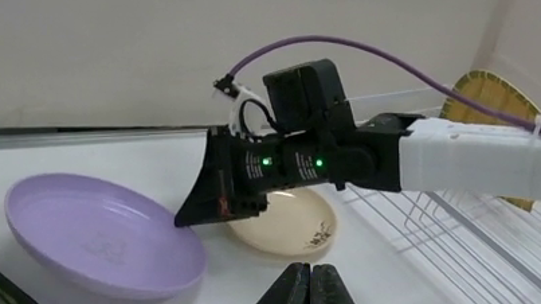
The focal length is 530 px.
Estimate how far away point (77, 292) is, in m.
0.509
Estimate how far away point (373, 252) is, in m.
0.681
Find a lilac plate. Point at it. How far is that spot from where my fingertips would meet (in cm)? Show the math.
Where the fingertips would meet: pixel (309, 272), depth ≈ 14.9 cm
Lilac plate: pixel (98, 237), depth ≈ 55.2 cm
Forward = object depth - fingertip depth = 55.2 - 14.9 = 40.3 cm
Right of the fingertips ≈ -23.8 cm
Down from the fingertips ≈ 0.8 cm
Total distance = √(forward² + right² + down²) = √(40.3² + (-23.8)² + 0.8²) = 46.8 cm
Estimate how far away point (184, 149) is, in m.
0.740
